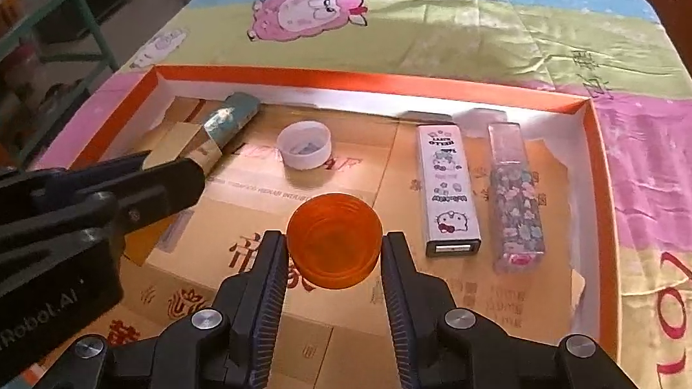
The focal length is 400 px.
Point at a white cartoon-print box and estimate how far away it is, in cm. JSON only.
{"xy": [447, 192], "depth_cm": 18.5}
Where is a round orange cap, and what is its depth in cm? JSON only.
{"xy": [335, 240], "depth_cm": 12.3}
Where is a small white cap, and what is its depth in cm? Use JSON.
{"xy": [304, 145], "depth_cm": 22.7}
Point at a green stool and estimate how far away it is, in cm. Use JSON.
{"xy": [31, 21], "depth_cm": 106.0}
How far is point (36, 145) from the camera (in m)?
1.210
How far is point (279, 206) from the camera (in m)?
0.207
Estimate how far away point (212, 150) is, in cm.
16.1
